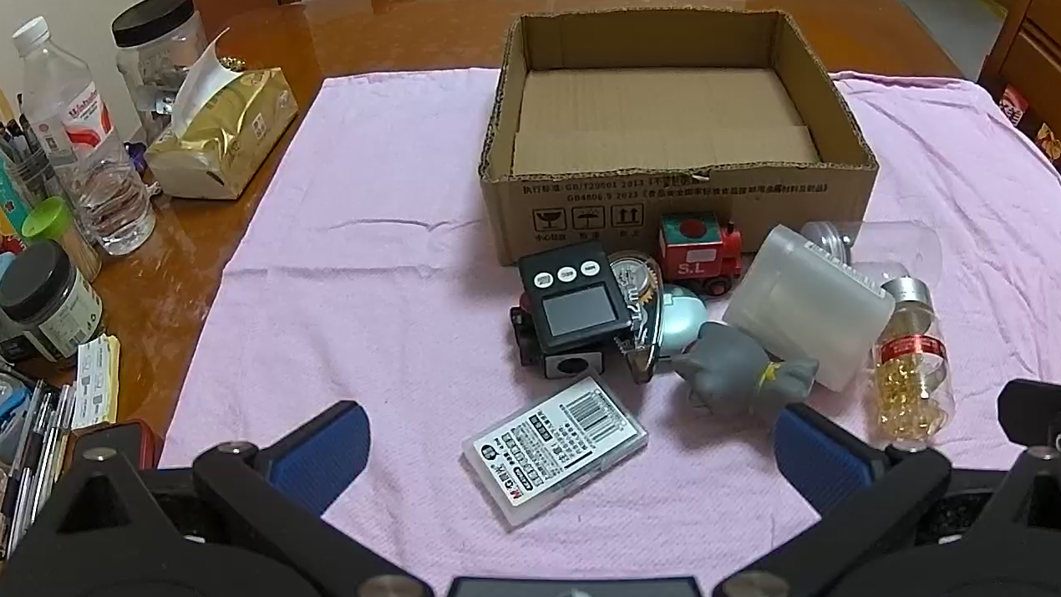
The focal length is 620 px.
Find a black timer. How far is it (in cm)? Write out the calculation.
Pixel: (577, 305)
Edge pixels: (528, 309), (617, 282)
Size in the image = √((617 - 528)² + (309 - 282)²) = 93 px
Real size ≈ 5.3 cm
Depth = focal length · real size / size in the image = 620 · 5.3 / 93 = 35.3 cm
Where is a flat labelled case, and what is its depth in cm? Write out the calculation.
Pixel: (556, 451)
Edge pixels: (483, 490), (621, 405)
Size in the image = √((621 - 483)² + (490 - 405)²) = 162 px
Real size ≈ 8.8 cm
Depth = focal length · real size / size in the image = 620 · 8.8 / 162 = 33.7 cm
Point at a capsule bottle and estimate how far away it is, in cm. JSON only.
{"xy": [911, 376], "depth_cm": 30.7}
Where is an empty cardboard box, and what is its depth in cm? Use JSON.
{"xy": [677, 188], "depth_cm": 37.4}
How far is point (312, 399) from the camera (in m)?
0.356
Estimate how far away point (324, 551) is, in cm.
6.6
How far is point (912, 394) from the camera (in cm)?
30.3
